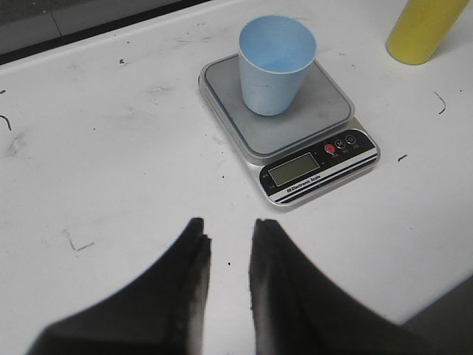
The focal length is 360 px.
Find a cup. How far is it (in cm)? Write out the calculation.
Pixel: (278, 46)
Edge pixels: (277, 15), (277, 114)
Apparent size = 114 - 15 = 99 px
True size ≈ 9.9 cm
Distance from the camera = focal length · true size / apparent size = 360 · 9.9 / 99 = 36.0 cm
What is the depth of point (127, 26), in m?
0.518
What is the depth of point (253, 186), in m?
0.404
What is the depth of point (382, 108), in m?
0.469
